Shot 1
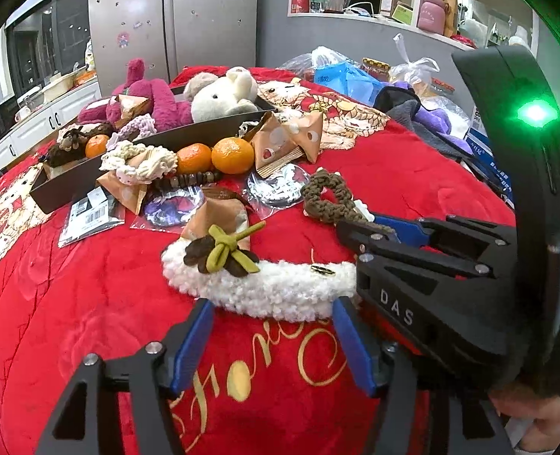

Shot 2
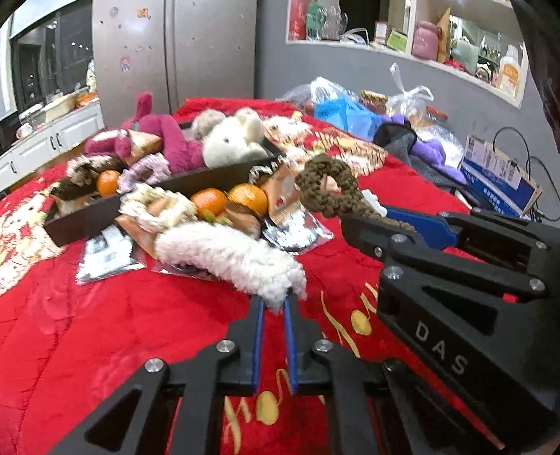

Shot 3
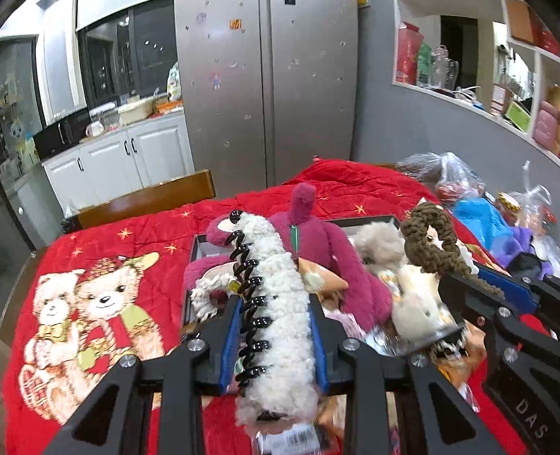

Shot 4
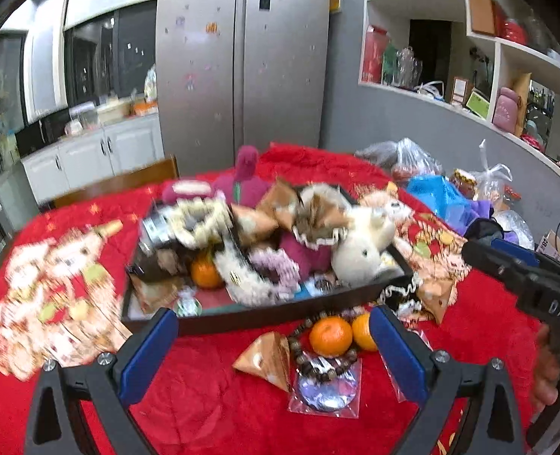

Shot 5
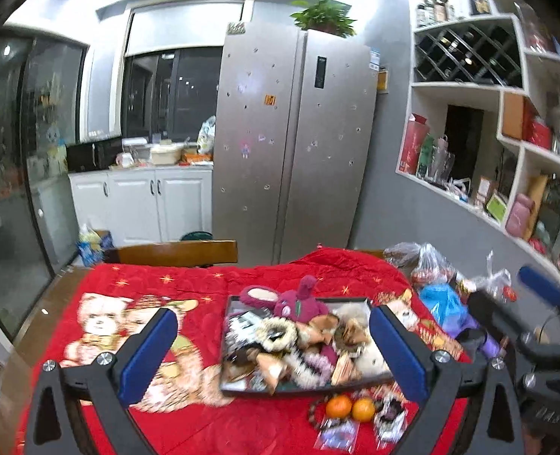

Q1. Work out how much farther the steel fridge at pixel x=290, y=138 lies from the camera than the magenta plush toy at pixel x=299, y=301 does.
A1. ~78.7cm

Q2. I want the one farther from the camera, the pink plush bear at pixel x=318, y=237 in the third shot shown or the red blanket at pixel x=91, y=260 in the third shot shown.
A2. the red blanket

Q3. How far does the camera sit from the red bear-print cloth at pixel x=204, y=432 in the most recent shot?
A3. ~21.8cm

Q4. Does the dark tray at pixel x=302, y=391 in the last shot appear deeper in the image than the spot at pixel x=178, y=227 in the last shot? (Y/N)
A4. N

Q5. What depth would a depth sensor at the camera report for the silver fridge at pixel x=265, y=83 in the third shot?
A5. ~95.3cm

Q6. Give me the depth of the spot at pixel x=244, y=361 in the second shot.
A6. ~7.0cm

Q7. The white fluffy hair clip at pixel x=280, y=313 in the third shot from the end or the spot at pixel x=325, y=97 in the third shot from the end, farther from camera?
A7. the spot at pixel x=325, y=97 in the third shot from the end

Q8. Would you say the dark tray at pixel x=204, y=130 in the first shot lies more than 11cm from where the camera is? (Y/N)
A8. Y

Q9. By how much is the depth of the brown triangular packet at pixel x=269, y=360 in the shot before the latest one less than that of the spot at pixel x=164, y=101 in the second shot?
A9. 84.3cm

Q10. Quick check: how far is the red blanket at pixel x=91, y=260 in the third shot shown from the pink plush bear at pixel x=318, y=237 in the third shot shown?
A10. ~39.2cm

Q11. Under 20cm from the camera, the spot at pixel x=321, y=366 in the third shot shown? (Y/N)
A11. Y

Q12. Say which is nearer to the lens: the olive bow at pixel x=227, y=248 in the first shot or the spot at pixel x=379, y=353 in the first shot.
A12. the spot at pixel x=379, y=353 in the first shot

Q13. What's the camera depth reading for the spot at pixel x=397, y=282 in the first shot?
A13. ~7.5cm

